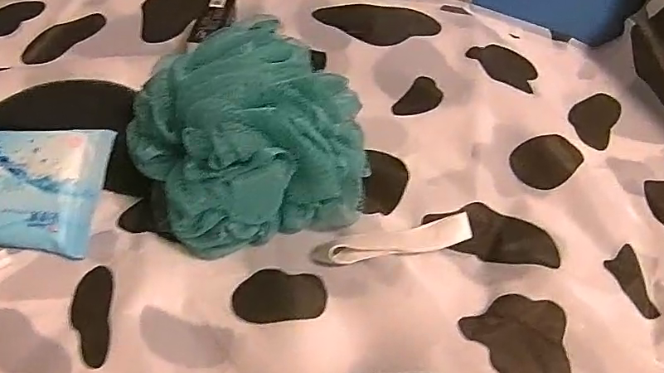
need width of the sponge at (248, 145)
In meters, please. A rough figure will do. 0.13
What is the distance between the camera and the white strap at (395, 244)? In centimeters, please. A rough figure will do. 34
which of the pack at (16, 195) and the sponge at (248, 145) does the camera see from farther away pack
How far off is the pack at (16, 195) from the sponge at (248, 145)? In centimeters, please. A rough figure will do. 15
